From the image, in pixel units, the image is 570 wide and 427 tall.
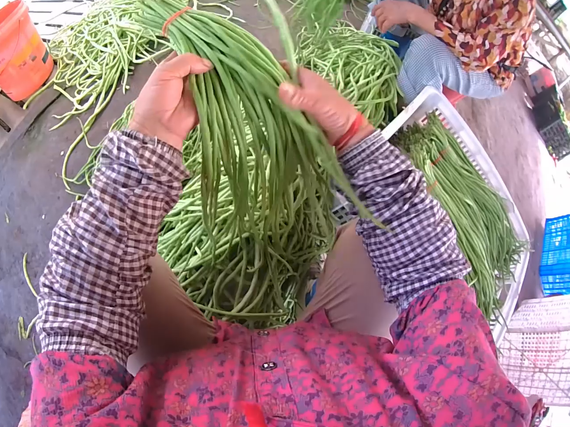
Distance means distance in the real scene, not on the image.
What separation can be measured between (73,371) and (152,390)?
8.6 cm

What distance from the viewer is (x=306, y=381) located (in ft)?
0.654

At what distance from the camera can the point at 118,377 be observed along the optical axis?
156 mm

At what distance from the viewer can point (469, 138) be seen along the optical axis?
0.631m

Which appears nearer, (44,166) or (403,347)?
(403,347)

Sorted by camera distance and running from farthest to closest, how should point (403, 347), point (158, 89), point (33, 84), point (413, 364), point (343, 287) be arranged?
point (33, 84) > point (343, 287) > point (403, 347) > point (158, 89) > point (413, 364)

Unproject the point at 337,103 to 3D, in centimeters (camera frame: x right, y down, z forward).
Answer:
(5.7, -11.2, 26.4)

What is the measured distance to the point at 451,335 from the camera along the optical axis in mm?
194

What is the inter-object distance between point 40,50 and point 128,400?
122.4 cm

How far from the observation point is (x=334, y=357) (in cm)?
24.5

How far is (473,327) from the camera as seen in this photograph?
19.6 cm

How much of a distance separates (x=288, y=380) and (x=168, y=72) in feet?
0.959

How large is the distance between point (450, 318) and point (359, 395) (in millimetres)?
109

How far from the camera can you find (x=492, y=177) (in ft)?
2.084

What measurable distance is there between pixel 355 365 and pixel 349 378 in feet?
0.080

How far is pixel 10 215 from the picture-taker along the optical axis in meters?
0.531

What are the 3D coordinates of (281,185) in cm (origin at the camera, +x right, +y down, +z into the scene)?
(-0.4, -3.4, 33.9)

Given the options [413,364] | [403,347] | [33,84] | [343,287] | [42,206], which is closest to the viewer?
[413,364]

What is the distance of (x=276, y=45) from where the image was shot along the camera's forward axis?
36.88 inches

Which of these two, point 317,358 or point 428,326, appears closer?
point 428,326

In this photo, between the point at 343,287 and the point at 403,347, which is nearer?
the point at 403,347

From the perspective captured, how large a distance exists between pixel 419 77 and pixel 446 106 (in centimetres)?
11.1

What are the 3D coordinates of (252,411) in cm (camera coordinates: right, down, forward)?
(-1.6, 13.7, 15.2)
